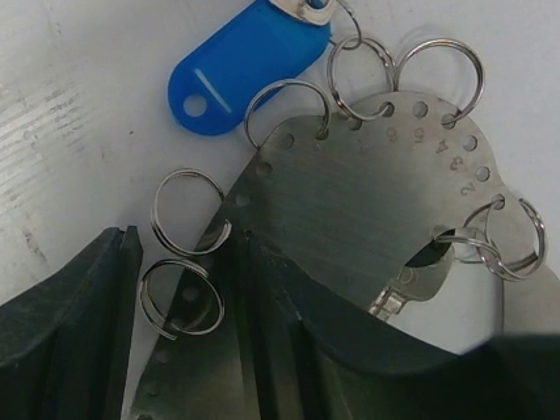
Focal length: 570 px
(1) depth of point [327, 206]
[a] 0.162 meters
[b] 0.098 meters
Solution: [a]
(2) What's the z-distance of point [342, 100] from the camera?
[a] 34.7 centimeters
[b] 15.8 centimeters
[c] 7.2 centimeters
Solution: [b]
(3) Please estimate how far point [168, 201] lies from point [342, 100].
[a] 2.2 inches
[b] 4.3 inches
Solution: [a]
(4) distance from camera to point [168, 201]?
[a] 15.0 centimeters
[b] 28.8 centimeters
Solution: [a]
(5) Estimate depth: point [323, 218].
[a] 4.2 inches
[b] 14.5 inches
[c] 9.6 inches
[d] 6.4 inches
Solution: [d]
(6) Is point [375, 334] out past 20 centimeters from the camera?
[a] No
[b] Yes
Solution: [a]
